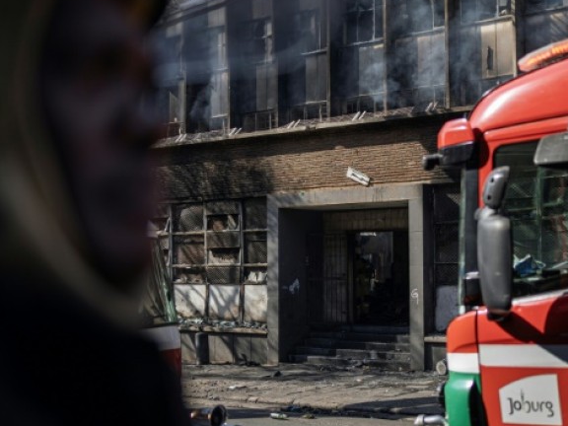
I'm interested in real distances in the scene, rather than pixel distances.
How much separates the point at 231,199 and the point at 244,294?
220cm

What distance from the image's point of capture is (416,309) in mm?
15989

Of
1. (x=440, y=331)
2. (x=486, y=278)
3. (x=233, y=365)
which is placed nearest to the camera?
(x=486, y=278)

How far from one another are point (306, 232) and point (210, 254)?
2.46 m

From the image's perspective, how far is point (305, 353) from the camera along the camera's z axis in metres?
17.9

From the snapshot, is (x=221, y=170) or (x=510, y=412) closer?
(x=510, y=412)

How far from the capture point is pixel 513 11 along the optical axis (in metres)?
15.0

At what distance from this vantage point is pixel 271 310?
18.0m

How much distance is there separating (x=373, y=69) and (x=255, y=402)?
291 inches

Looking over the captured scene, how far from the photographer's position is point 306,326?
1829 centimetres

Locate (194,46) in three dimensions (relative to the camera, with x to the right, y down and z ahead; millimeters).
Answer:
(-866, -1622, 8136)

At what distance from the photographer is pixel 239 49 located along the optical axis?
18488mm

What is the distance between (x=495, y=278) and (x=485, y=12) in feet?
41.8

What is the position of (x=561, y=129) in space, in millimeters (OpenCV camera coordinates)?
(1380, -416, 3993)

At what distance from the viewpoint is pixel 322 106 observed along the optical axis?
1769cm

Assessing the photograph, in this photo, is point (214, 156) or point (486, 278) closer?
point (486, 278)

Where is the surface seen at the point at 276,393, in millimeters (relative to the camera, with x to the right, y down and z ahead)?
(-125, 3107, 14120)

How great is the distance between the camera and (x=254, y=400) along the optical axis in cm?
1363

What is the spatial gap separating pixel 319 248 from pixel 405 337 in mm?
3067

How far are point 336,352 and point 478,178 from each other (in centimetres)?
1349

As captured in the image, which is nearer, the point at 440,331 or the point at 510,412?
the point at 510,412

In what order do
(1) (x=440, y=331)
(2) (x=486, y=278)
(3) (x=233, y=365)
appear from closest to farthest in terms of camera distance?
(2) (x=486, y=278)
(1) (x=440, y=331)
(3) (x=233, y=365)

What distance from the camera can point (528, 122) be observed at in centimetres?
416
